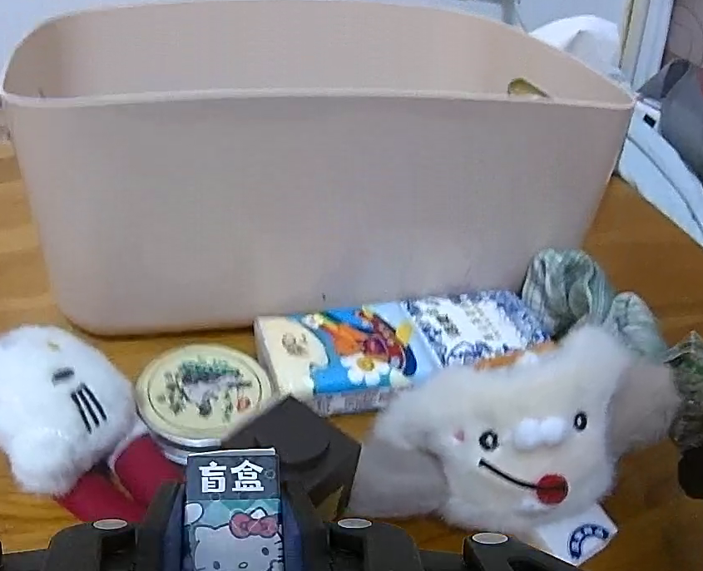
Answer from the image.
### Let me know the depth of the surface at (x=76, y=345). Report lengths in millimeters.
200 mm

### How far is the surface at (x=168, y=76) from where the picture was taken? Report lengths in millimeters.
380 mm

### Work out how far the surface at (x=400, y=137) is from the camera's viewpoint. Report lengths in millimeters.
233 mm

